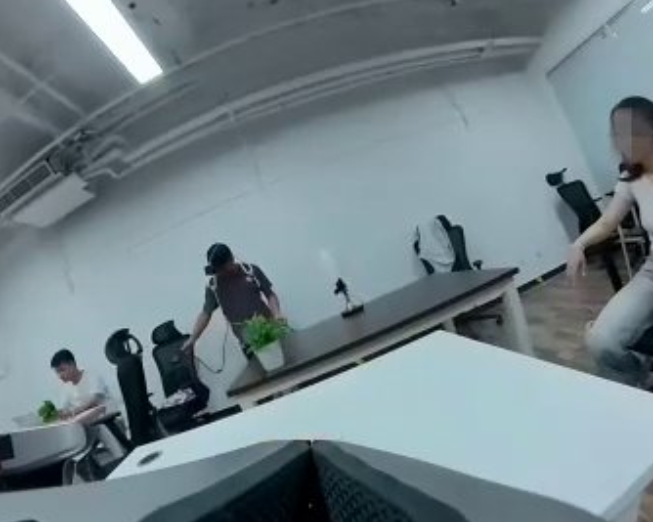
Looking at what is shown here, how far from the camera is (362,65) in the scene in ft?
8.724

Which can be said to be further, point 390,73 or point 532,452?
point 390,73

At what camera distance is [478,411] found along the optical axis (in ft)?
1.141

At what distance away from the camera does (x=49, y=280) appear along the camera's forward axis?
2921 millimetres

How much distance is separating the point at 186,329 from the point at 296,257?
1.423 meters

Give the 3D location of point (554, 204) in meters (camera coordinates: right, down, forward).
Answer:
(2.796, -0.757, 3.183)

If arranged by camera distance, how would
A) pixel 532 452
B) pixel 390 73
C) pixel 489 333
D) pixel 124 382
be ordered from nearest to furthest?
pixel 532 452, pixel 124 382, pixel 489 333, pixel 390 73

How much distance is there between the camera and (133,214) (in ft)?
9.957

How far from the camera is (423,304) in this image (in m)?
1.160

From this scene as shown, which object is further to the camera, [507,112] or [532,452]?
[507,112]

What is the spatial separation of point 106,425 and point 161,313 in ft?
5.477

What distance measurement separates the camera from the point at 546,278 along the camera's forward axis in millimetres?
3104

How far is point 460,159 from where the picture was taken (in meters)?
3.213

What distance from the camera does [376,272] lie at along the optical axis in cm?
306.4

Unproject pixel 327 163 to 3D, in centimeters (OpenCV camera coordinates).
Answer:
(1.5, -106.0, 317.0)

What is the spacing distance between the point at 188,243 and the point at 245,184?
883 millimetres

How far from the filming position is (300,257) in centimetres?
305.6

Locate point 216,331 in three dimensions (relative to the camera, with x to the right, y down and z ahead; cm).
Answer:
(-117.2, 73.3, 294.1)

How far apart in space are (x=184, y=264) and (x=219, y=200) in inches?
31.35

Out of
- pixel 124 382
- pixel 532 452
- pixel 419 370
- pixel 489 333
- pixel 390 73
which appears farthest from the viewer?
pixel 390 73

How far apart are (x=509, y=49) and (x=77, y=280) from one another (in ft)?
19.326

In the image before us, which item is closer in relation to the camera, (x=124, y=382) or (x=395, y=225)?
(x=124, y=382)

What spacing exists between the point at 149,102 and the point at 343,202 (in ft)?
7.381
